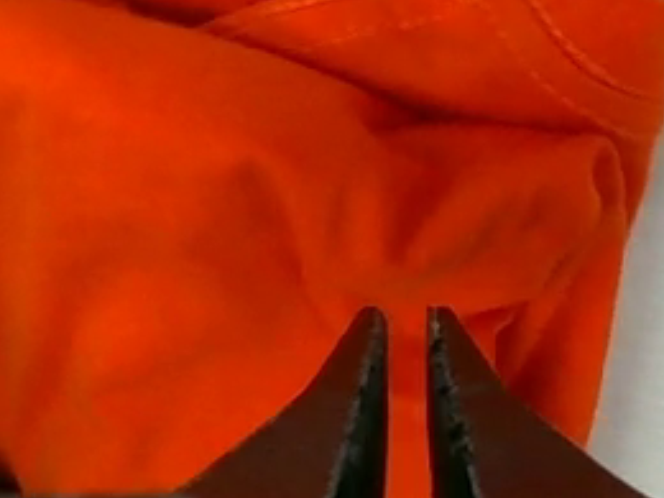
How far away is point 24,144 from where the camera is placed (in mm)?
194

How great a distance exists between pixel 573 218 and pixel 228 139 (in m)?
0.062

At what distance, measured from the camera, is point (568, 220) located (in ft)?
0.560

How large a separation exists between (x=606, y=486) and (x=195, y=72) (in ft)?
0.393

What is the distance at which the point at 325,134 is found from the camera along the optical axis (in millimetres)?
178

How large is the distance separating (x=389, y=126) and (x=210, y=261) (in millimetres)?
42

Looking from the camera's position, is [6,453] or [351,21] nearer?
[351,21]

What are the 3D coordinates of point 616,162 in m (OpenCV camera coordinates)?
(0.050, -0.015, 0.173)

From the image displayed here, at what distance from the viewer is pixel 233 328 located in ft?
0.654

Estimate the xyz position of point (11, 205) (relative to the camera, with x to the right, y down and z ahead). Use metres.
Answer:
(-0.063, -0.009, 0.203)

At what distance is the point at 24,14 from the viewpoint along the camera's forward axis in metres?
0.193

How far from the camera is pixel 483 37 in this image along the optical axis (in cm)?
17.1

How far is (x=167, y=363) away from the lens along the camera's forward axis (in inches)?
8.15

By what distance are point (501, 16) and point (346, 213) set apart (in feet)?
0.142

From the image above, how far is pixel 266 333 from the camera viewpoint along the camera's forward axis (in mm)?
198

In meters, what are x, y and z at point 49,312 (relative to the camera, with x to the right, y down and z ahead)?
(-0.057, 0.013, 0.210)

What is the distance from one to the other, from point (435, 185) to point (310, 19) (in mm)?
40

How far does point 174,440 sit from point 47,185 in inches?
2.39

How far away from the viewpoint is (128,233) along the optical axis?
0.193 metres
